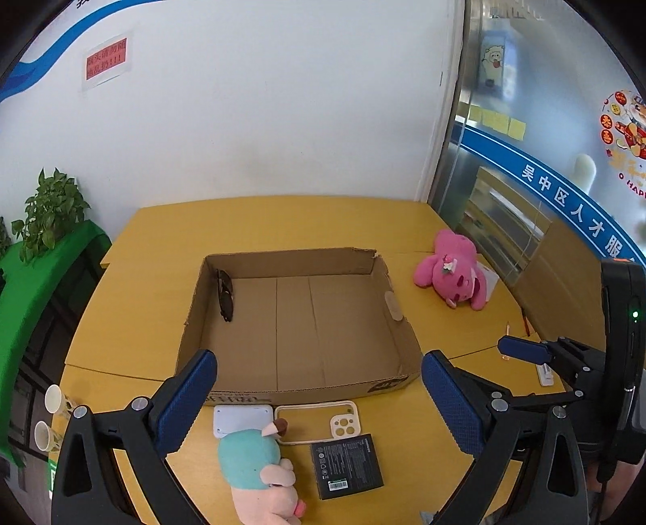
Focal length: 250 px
Q1. shallow cardboard box visible?
A1. Yes

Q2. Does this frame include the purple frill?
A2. No

Q3. Locate the teal-and-pink plush and estimate the distance from the camera (m). If something is missing from the image, reply "not visible".
A3. (259, 469), 0.242 m

Q4. The pink plush bear: more than 0.8 m from the lens or not? If something is missing from the image, reply "not visible".
A4. No

Q5. What distance is the black box from the camera at? If something is missing from the image, reply "not visible".
A5. 0.284 m, roughly.

